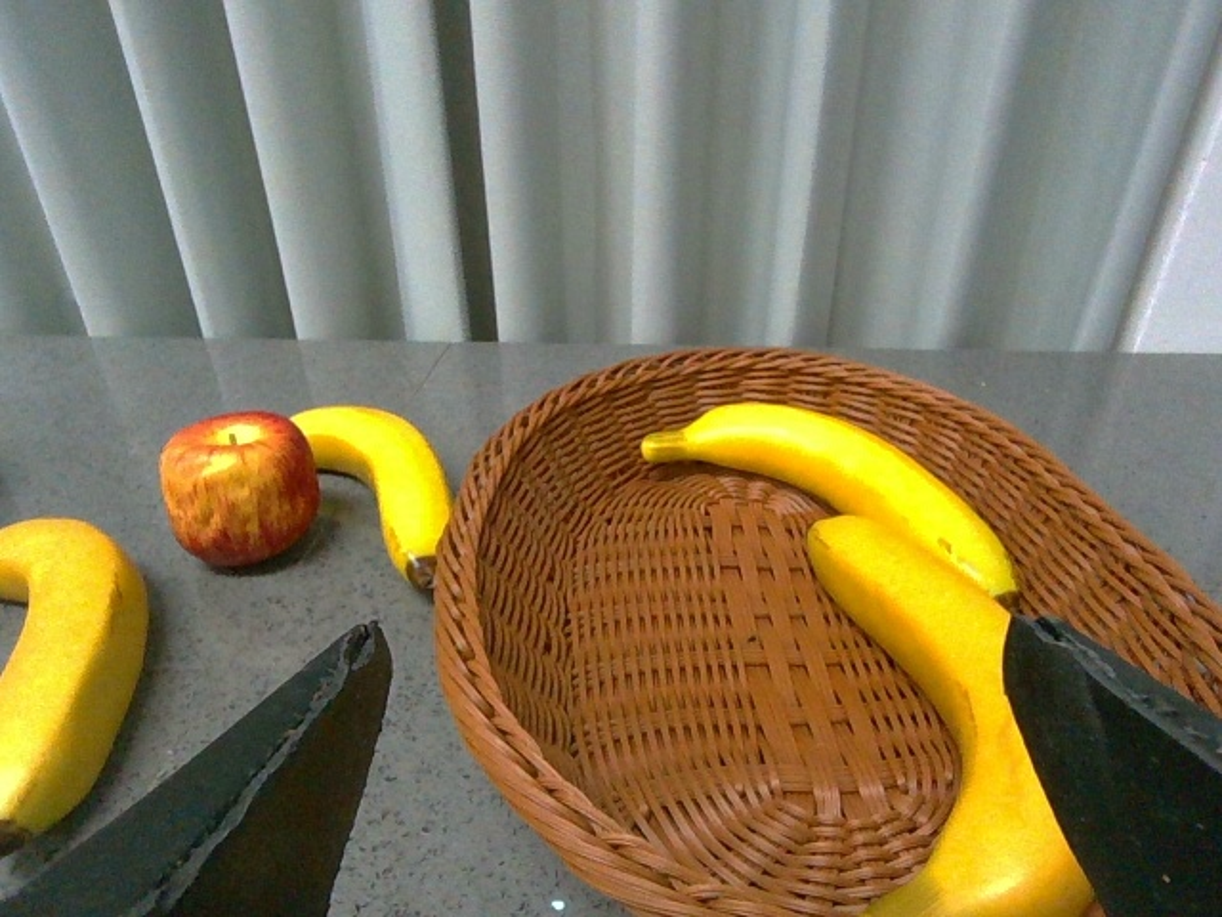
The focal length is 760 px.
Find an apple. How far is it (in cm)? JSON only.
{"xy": [239, 476], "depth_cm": 33.8}
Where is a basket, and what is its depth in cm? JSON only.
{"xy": [659, 686], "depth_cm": 28.5}
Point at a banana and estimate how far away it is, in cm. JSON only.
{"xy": [69, 677], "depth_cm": 26.1}
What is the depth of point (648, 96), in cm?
54.3
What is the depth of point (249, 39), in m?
0.526
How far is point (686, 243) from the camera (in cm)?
61.2
